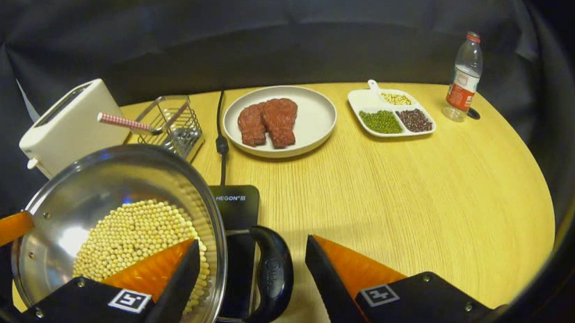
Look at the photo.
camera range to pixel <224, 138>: 14 inches.
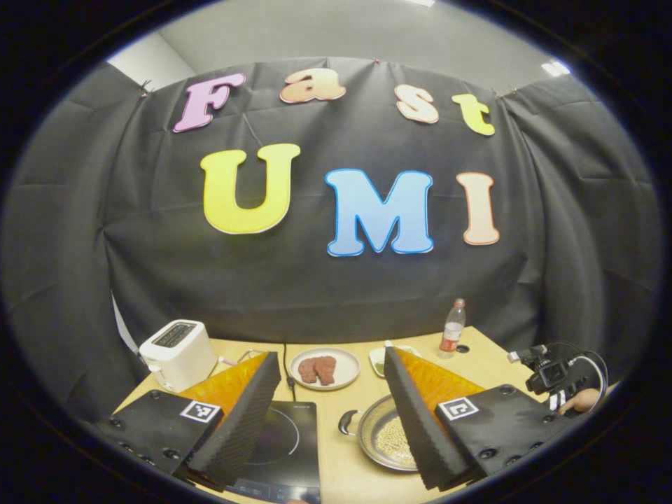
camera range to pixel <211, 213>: 27 inches.
